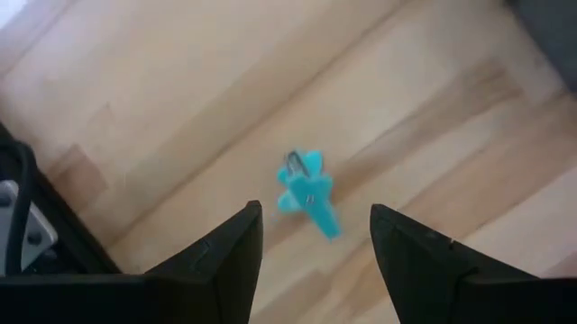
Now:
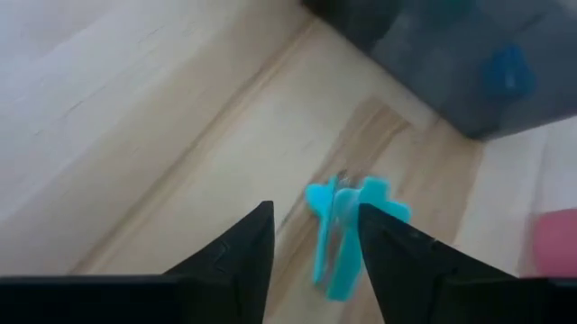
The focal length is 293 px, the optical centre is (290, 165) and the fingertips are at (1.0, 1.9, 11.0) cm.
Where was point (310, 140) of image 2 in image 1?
[400, 97]
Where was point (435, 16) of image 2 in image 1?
out of view
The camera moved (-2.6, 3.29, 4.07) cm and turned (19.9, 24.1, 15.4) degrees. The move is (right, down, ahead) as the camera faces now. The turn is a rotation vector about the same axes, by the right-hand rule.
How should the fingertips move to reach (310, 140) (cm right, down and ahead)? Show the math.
In image 1: (400, 97)
Lens distortion: small
Without the rotation = (400, 97) rotated by (-19.9, -24.1, -15.4) degrees = (264, 193)
Shift in y = 193 − 140 = 53 px
Pixels from centre = 193 − 165 = 28 px
Depth = (focal length × move down − pixels from centre × move ahead) ÷ shift = (293 × 3.29 − 28 × 4.07) ÷ 53 = (963.97 − 113.96) ÷ 53 = 850.01 ÷ 53 = 16.0 cm
Right of the camera = (x − centre x) × depth ÷ focal length = (310 − 290) × 16.0 ÷ 293 = 1.1 cm
Down from the camera = (y − centre y) × depth ÷ focal length = (140 − 165) × 16.0 ÷ 293 = -1.4 cm
From the fingertips = (right, down, depth) − fingertips = (1.1, -1.4, 16.0) − (1.0, 1.9, 11.0) = (0.1, -3.3, 5.0) cm
Would the fingertips close on that exact spot? no
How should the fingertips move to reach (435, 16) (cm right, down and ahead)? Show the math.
In image 1: out of view, so can't triangulate
Depth ≈ 14.5 cm
Right of the camera ≈ 7.3 cm
Down from the camera ≈ -7.5 cm
From the fingertips = (right, down, depth) − fingertips = (7.3, -7.5, 14.5) − (1.0, 1.9, 11.0) = (6.3, -9.4, 3.5) cm
Would the fingertips close on that exact spot? no
